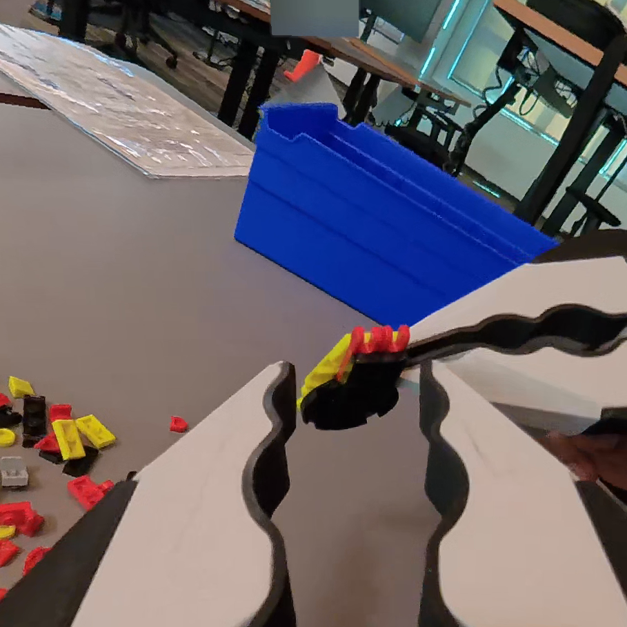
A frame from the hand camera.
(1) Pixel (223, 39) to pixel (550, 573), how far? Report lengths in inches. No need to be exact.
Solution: around 238 in
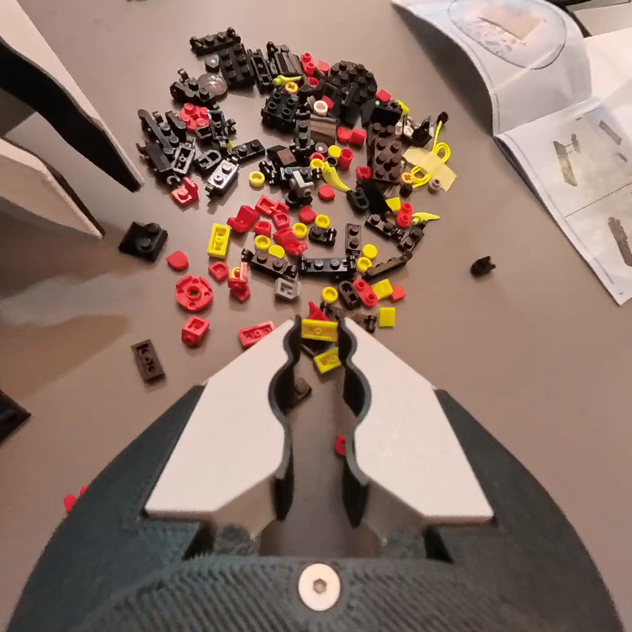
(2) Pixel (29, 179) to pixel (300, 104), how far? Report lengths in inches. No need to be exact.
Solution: around 6 in
